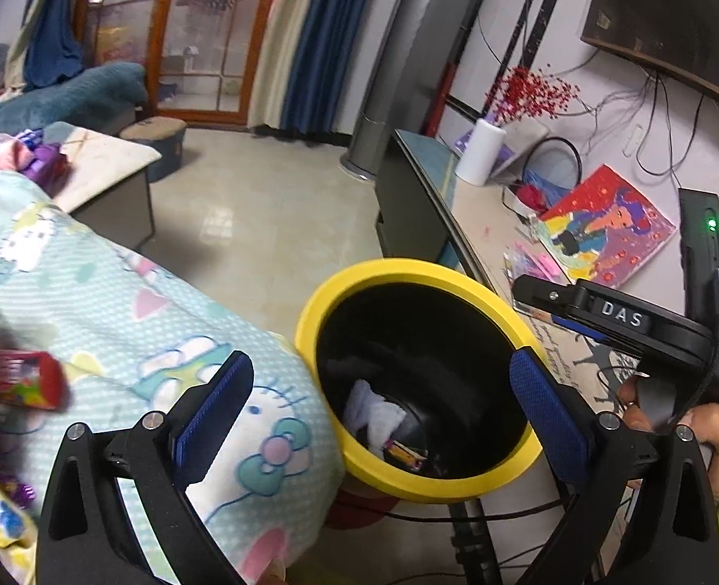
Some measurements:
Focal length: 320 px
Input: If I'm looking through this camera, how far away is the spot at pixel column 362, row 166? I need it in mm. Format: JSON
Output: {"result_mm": 1692}
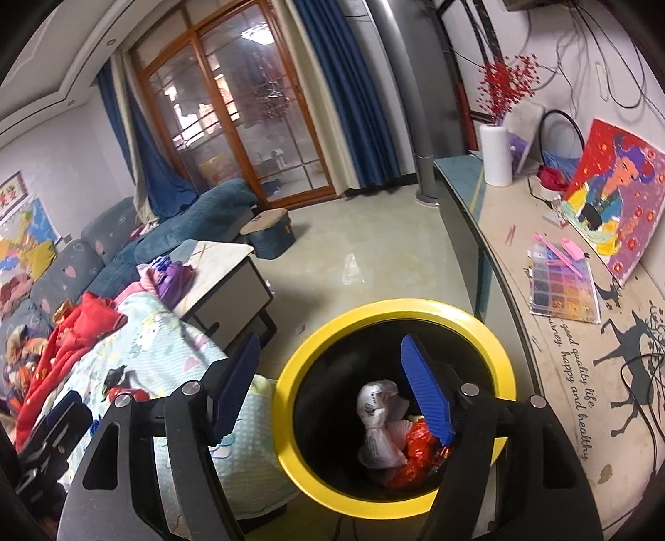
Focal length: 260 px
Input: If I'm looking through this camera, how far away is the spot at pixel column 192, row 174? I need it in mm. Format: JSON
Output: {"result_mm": 2391}
